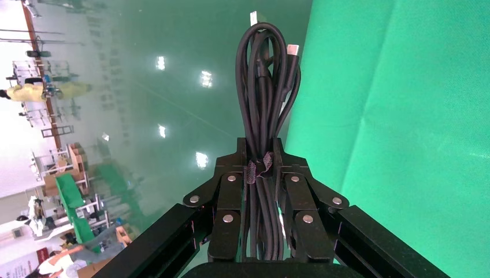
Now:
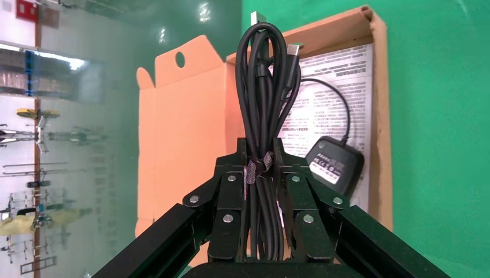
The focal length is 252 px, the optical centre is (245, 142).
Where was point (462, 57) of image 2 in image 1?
out of view
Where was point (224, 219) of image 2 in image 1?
on the gripper
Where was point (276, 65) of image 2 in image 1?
moved
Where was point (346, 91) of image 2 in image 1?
out of view
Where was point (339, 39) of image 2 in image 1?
out of view
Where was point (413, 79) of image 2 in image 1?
out of view
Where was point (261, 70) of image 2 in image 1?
moved
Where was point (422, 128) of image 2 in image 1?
out of view
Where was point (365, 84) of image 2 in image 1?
out of view
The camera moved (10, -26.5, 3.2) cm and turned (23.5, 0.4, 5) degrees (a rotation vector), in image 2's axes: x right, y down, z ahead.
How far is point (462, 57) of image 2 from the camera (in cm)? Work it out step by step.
Same point in image 1: out of view, so can't triangulate
Depth by eye ≈ 18.7 cm
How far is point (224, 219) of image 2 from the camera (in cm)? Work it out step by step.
Same point in image 1: it moves with the camera, so can't triangulate
Depth by eye ≈ 9.3 cm
